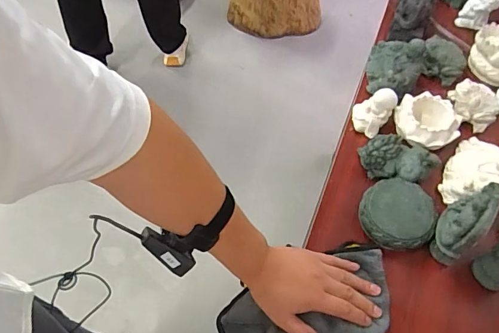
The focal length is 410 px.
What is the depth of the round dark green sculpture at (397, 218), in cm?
61.8
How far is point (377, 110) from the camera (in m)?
0.674
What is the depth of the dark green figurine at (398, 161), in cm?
66.1
